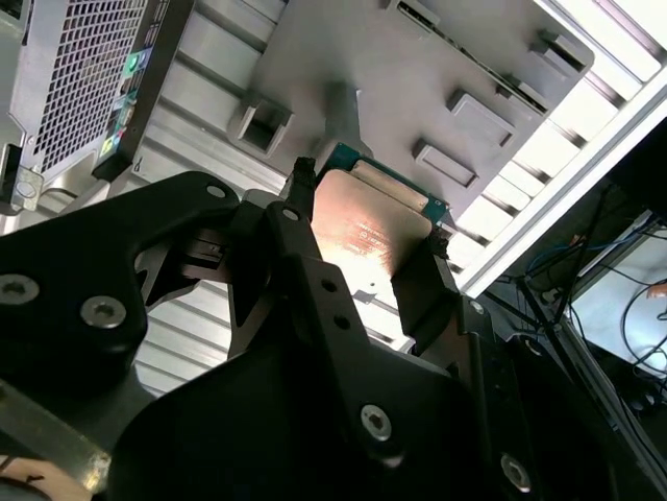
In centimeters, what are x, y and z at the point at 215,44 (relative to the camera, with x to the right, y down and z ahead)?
(-8.9, -15.6, 31.4)

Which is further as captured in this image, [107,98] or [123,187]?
[123,187]

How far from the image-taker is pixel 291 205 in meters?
0.12

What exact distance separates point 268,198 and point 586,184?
35.6 centimetres

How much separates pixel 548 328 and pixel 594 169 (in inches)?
34.87

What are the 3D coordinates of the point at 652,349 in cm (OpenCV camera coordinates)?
(115.0, 36.0, 146.3)

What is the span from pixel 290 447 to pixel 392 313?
40.8 cm

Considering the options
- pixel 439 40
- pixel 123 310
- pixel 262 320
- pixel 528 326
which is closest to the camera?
pixel 123 310

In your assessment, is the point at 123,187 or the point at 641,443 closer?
the point at 123,187

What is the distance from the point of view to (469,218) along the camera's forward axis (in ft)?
1.29

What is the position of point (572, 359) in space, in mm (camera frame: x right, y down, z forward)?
(660, 304, 1122)

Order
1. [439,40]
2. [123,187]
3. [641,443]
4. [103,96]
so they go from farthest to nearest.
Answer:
[641,443] > [123,187] > [439,40] > [103,96]

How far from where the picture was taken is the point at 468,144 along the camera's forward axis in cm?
34.6

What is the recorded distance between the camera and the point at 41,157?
222mm

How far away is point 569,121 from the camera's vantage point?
0.34 metres

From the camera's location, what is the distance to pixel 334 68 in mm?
317

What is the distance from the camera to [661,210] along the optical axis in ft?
3.35

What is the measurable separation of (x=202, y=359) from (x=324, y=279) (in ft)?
1.52

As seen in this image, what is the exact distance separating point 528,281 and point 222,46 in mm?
1327

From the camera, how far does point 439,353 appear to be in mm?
113

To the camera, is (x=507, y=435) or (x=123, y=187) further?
(x=123, y=187)

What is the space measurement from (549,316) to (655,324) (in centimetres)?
55.2

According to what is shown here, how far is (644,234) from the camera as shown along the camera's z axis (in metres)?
1.21
